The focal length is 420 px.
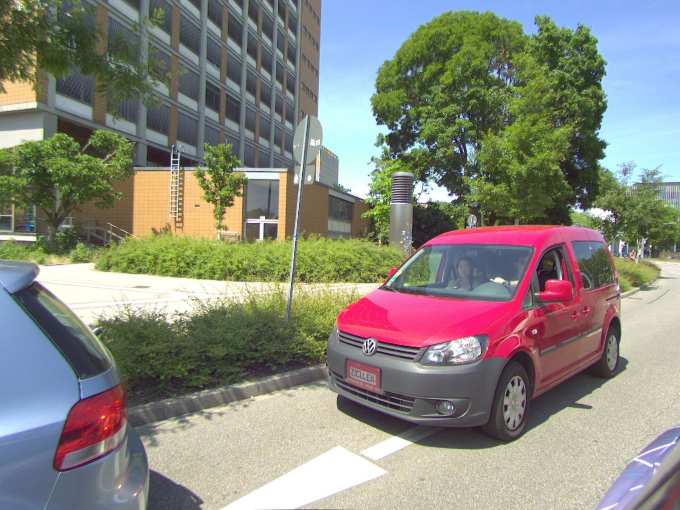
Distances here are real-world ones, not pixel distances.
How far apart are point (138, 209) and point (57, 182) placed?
5648mm

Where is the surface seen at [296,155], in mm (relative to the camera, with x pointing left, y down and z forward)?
(570, -1258, 5493)

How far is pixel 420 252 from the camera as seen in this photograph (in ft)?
16.9

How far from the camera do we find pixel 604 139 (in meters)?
28.9

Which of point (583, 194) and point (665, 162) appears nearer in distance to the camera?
point (665, 162)

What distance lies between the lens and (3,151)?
736 inches

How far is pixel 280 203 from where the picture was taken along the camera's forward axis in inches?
875

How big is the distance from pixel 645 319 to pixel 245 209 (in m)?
18.2

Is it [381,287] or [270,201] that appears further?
[270,201]

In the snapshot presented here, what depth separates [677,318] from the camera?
10575 millimetres

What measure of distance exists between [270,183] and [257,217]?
2.10 m

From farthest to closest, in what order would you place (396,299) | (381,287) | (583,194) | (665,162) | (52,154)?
(583,194) > (665,162) > (52,154) > (381,287) > (396,299)

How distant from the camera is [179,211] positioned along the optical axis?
23.3 meters

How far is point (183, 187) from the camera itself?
23159mm

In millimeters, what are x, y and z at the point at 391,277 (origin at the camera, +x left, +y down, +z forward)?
(-577, 249, 4878)

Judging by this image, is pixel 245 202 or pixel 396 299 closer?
pixel 396 299

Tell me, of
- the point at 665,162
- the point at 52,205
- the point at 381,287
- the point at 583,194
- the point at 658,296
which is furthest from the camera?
the point at 583,194

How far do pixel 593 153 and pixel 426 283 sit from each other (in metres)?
29.2

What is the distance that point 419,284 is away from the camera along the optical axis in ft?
15.1

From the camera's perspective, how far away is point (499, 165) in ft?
34.9

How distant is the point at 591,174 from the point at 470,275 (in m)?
30.1

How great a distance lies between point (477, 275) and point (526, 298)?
5.53 feet

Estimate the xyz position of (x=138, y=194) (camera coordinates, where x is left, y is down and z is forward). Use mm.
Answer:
(11740, -3418, 23704)
